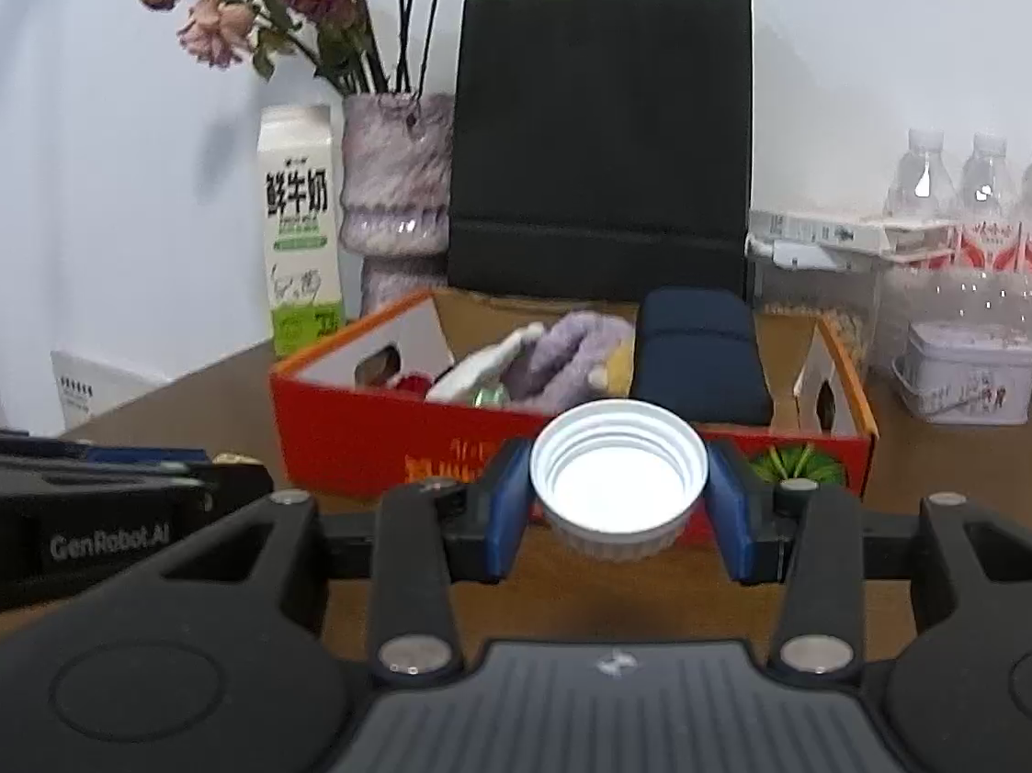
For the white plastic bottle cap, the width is 1.4 inches.
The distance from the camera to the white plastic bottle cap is 5.5 inches.
